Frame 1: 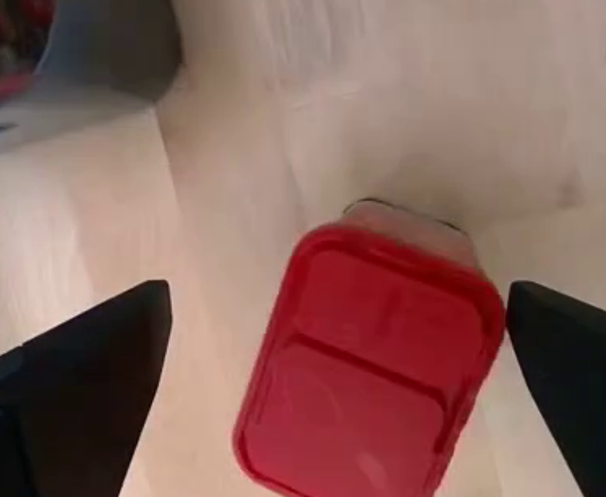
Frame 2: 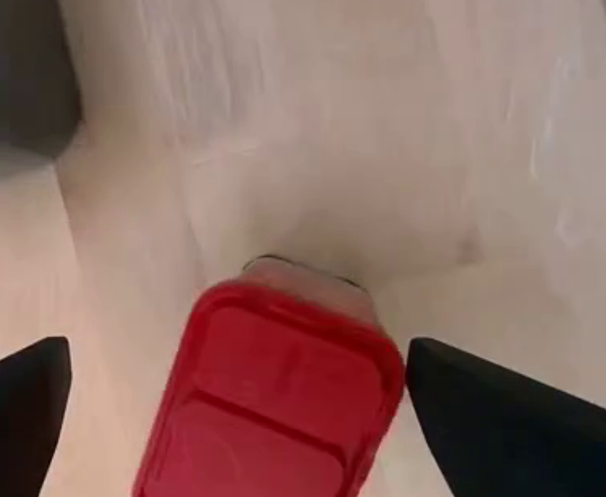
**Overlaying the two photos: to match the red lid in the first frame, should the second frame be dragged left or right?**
Right

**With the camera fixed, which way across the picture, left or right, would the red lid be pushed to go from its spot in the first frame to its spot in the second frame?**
Left

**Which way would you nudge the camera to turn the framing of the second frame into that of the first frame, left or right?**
Left

